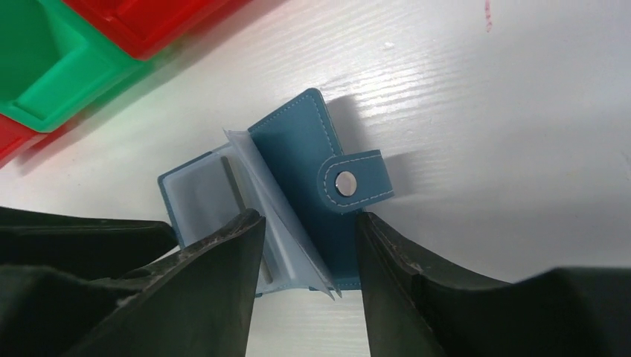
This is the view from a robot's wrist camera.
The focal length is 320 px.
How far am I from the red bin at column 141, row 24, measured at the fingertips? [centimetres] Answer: It's 14.1 centimetres.
